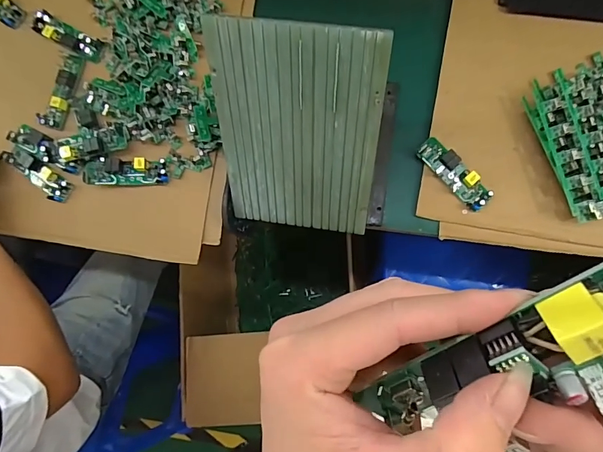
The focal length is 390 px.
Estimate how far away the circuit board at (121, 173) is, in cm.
55.5
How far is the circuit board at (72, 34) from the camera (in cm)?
57.7
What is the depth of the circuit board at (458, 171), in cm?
51.6
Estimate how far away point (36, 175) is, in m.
0.559
